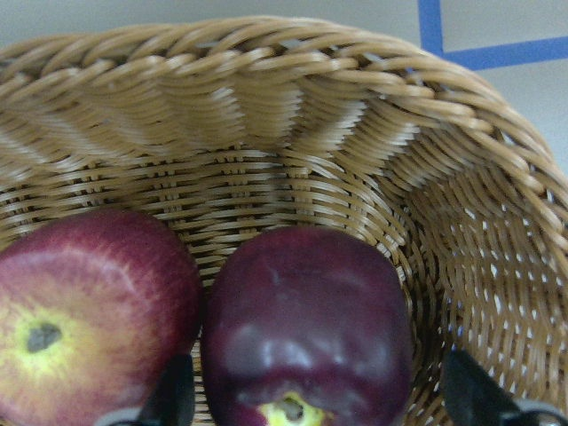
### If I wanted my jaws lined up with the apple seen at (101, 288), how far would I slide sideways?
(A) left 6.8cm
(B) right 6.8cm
(A)

